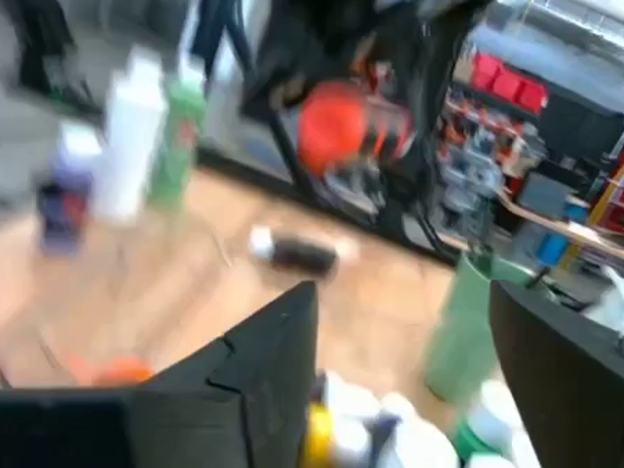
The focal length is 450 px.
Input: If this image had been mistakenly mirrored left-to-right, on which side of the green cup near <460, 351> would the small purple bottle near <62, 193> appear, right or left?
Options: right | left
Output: right
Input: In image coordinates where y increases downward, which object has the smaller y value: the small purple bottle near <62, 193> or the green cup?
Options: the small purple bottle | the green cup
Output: the small purple bottle
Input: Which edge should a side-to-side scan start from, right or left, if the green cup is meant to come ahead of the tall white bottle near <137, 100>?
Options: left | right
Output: right
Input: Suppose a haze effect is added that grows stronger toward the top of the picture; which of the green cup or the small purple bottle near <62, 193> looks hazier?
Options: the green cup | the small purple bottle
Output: the small purple bottle
